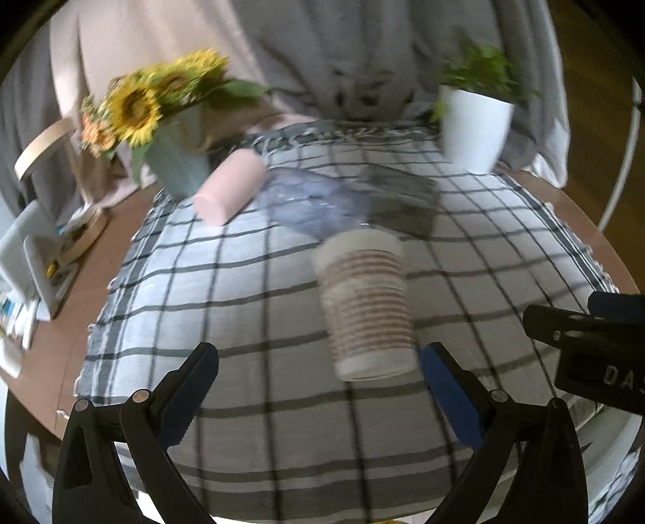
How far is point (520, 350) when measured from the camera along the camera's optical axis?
15.7 cm

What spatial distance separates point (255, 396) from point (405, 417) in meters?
0.111

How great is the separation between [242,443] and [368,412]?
9.4 centimetres

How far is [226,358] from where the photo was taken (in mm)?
191

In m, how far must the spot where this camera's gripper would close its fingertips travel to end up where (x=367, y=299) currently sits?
0.040

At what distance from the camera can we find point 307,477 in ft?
0.405

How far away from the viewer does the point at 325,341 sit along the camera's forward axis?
0.194m

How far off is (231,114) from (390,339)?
0.535 m

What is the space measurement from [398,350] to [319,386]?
70mm

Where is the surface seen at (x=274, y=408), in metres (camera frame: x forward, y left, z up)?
(0.160, 0.033, -0.098)

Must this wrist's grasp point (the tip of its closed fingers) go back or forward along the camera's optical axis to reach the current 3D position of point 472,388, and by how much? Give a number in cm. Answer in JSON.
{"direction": "back", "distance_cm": 6.3}

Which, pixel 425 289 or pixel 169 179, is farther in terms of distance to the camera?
pixel 169 179

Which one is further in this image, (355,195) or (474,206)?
(474,206)

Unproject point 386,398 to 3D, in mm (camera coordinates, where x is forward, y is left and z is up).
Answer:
(157, -48, -89)

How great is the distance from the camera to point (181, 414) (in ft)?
0.219

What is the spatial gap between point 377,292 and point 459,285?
11.8cm

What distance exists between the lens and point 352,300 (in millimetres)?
153

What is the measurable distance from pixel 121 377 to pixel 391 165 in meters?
0.493

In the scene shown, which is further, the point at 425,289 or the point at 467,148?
the point at 467,148

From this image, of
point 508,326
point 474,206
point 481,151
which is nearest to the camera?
point 508,326

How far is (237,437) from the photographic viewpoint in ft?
0.476

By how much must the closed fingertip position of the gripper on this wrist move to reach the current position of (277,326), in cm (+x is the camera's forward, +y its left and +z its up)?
(7.7, 3.6, -1.0)

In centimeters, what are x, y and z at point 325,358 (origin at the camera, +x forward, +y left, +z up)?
(18.4, -0.4, -6.5)

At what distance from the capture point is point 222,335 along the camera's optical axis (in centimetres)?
20.5

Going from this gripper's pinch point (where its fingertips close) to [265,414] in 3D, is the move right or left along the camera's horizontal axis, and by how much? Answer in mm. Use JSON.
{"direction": "left", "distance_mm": 39}

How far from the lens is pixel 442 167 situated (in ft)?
1.250

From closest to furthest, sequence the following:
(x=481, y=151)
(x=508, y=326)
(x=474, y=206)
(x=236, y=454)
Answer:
(x=236, y=454) < (x=508, y=326) < (x=474, y=206) < (x=481, y=151)
